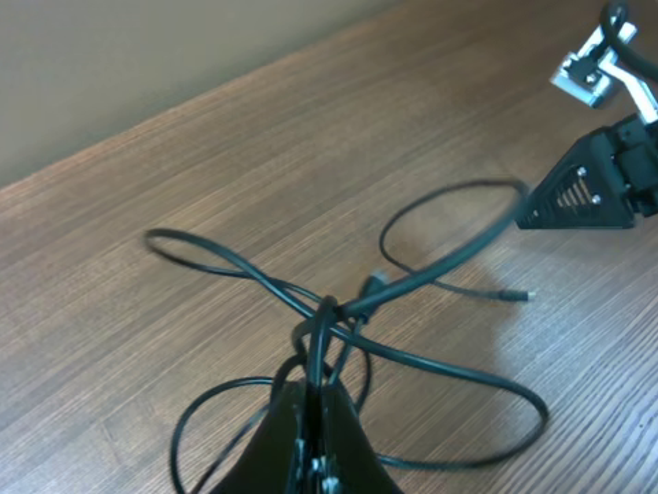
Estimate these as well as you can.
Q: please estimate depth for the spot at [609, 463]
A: 36 cm
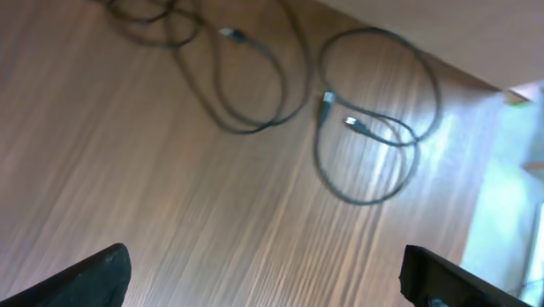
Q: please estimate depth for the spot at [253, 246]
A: 37 cm
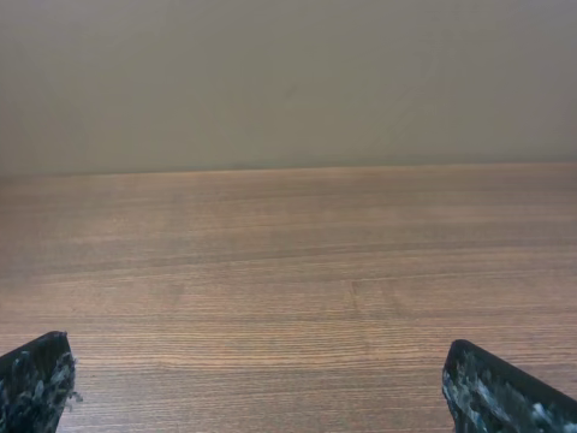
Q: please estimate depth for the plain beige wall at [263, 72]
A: 57 cm
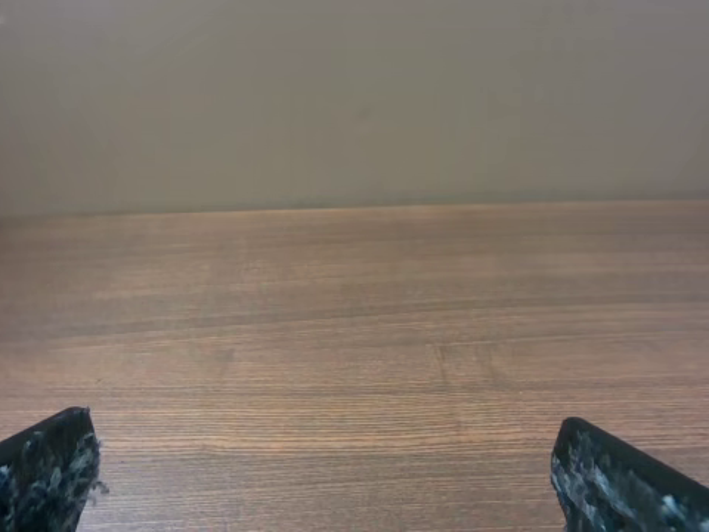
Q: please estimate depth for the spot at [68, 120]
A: 57 cm
